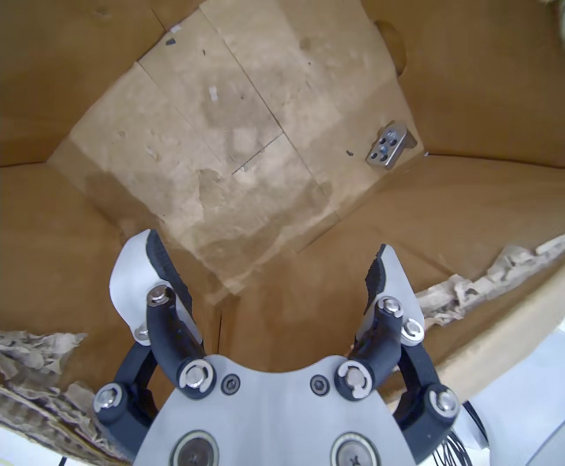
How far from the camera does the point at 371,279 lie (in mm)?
107

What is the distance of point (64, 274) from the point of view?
11.7cm

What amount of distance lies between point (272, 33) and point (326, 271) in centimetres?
19.7

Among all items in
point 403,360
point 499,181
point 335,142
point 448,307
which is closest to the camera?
point 403,360

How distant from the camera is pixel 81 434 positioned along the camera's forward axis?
0.081 metres

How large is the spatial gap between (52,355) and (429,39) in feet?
0.952

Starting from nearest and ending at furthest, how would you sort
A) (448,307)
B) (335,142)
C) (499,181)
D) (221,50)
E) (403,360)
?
(403,360), (448,307), (499,181), (221,50), (335,142)

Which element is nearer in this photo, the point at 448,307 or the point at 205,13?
the point at 448,307

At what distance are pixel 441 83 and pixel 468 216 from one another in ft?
0.354

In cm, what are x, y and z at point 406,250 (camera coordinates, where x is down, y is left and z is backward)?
(0.8, -9.3, -14.7)

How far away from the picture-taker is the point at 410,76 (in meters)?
0.171

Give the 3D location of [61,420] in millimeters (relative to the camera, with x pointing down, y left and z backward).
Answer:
(77, 91, -77)

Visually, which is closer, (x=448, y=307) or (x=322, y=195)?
(x=448, y=307)

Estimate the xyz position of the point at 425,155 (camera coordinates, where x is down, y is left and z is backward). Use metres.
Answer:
(-0.088, -0.157, -0.214)

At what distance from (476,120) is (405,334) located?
0.177m

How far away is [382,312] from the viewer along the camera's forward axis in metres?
0.080

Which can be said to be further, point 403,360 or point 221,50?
point 221,50

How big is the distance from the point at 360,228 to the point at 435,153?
11.2cm

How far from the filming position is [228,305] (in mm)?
234

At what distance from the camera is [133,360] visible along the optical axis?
0.077 metres

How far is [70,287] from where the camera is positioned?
0.377ft

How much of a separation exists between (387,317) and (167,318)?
8.1cm

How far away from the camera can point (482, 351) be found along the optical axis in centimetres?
9.1
